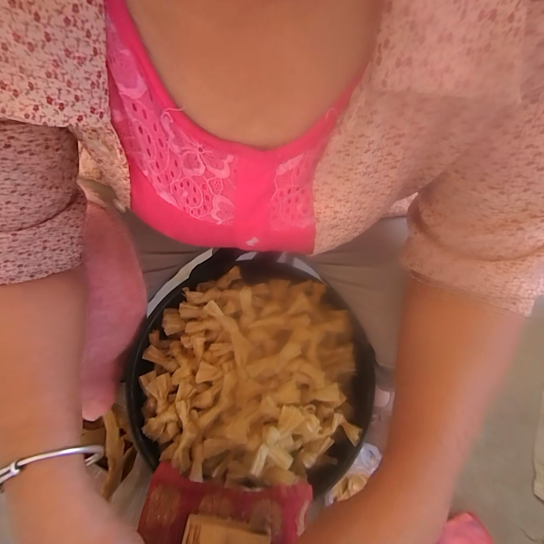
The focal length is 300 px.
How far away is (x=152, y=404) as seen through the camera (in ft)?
1.242

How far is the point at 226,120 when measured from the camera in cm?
18.4

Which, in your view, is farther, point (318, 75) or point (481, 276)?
point (481, 276)

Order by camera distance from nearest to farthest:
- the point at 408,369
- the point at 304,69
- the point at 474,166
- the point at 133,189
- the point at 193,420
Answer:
the point at 304,69 → the point at 474,166 → the point at 133,189 → the point at 408,369 → the point at 193,420

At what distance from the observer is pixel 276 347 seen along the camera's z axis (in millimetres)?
387

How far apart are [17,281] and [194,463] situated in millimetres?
265

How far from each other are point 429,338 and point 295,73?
0.220m

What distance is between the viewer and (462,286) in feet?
0.794

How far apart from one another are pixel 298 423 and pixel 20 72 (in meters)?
0.344

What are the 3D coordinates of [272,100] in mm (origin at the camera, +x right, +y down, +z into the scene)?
(0, -97, 172)

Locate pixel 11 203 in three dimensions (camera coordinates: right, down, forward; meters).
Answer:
(-0.172, -0.045, 0.200)

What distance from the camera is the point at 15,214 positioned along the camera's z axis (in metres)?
0.205

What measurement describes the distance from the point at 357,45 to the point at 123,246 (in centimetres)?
30.1

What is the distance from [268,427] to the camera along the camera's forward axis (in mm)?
328

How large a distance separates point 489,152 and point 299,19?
0.418ft

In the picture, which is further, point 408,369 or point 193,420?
point 193,420

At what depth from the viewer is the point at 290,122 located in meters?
0.183

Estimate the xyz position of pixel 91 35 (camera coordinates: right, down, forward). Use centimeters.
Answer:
(-7.9, -10.3, 13.3)

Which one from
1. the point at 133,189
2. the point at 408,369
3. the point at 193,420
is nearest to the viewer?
the point at 133,189

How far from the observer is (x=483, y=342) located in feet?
0.755

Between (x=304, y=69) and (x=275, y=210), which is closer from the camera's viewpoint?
(x=304, y=69)

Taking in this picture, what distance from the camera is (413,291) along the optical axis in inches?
11.39

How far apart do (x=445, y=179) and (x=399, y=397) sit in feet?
0.567
